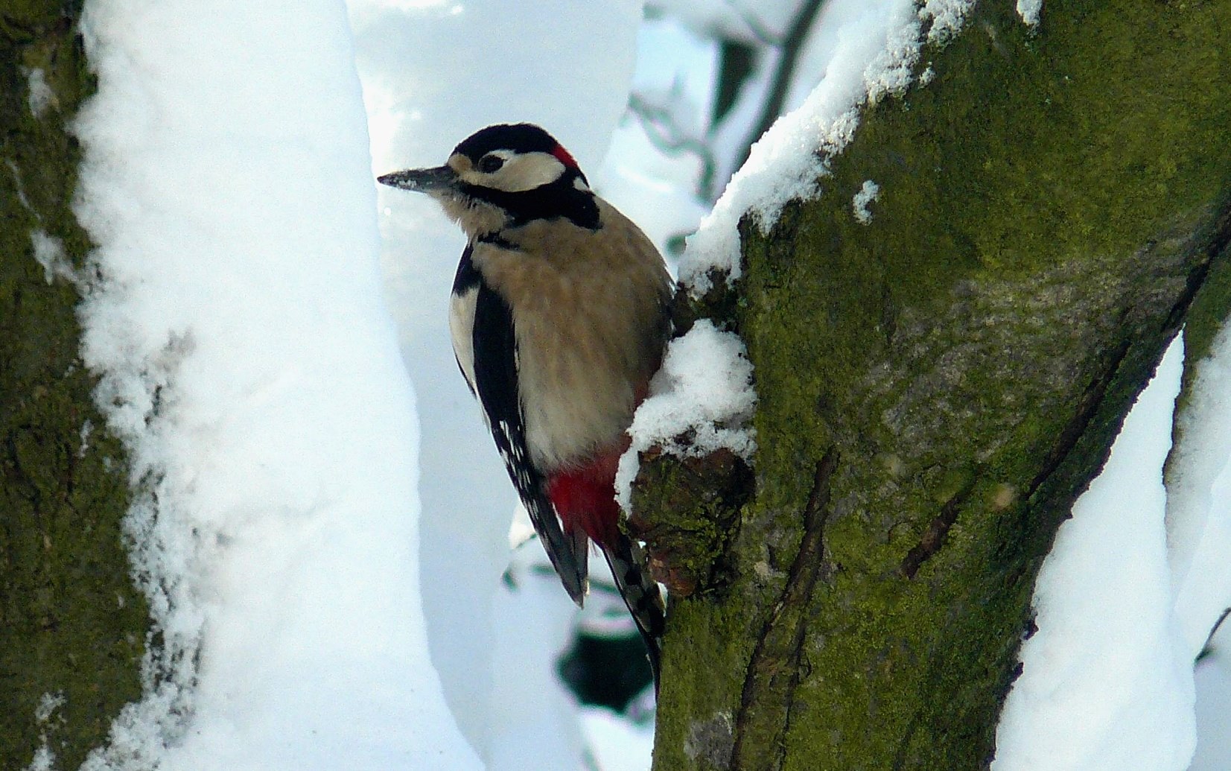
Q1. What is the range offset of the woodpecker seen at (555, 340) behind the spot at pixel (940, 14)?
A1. 17.6 centimetres.

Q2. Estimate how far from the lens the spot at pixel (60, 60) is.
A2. 39.7 centimetres.

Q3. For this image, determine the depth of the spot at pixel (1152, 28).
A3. 37.5 centimetres.

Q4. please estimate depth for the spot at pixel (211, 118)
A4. 41.7 centimetres.

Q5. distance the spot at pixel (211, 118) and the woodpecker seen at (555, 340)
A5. 18.7 centimetres.

